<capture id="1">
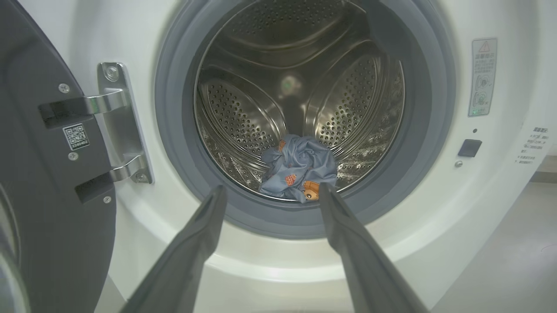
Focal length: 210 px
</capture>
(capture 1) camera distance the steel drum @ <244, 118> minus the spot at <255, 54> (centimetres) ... 9.4
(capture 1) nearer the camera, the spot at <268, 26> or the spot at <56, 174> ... spot at <56, 174>
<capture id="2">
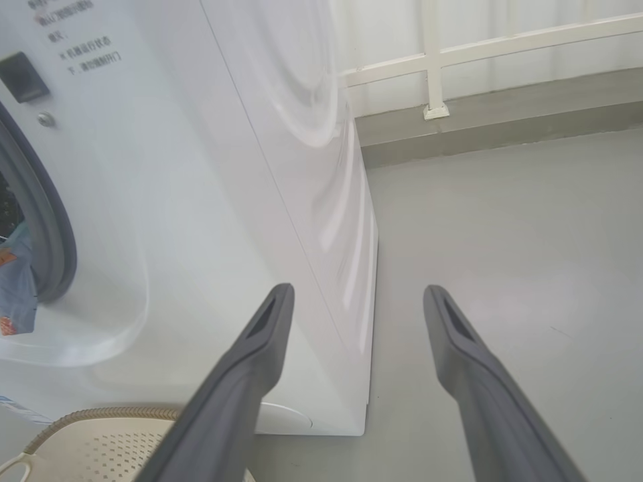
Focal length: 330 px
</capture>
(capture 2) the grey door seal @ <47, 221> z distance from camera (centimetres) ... 25.7
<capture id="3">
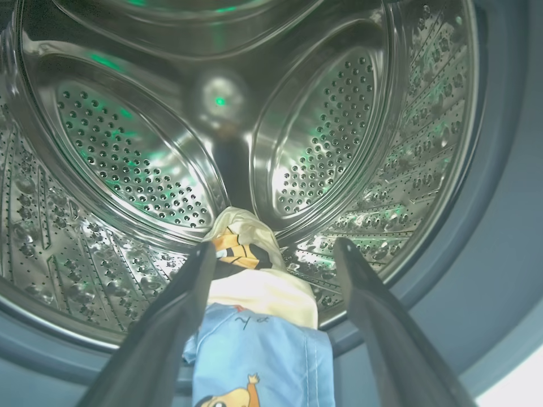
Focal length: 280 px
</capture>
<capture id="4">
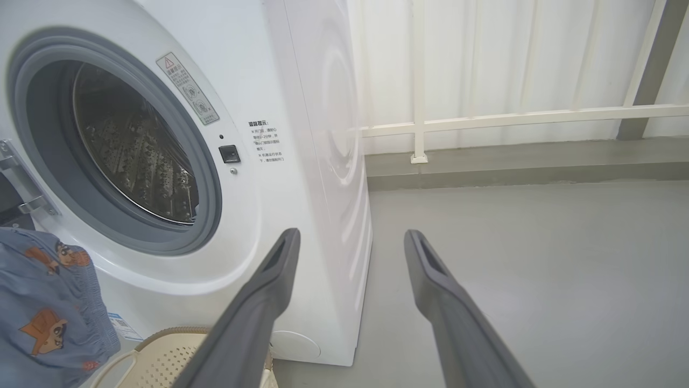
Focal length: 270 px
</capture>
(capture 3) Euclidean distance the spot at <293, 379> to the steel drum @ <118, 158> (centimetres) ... 40.0
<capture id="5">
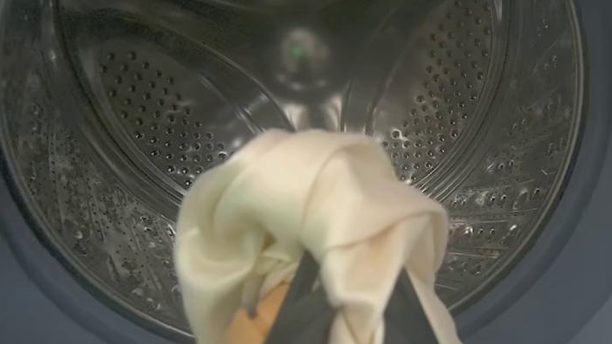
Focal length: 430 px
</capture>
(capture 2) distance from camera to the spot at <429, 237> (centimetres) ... 72.0
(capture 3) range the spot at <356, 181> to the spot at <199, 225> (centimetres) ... 27.7
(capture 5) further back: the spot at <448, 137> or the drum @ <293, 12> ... spot at <448, 137>
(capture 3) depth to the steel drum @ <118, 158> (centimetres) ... 42.5
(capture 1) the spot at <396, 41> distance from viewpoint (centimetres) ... 23.1
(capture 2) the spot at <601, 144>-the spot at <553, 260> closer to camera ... spot at <553, 260>
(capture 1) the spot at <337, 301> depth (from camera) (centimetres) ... 37.9
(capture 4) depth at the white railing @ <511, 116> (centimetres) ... 110.2
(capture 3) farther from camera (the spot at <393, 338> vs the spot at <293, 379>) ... spot at <293, 379>
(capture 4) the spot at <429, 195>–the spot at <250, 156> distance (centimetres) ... 93.6
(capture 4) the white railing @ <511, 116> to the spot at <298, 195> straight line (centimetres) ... 115.6
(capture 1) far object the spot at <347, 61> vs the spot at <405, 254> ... spot at <347, 61>
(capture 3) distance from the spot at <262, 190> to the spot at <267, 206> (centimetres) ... 3.1
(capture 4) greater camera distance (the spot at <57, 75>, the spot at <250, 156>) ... spot at <57, 75>
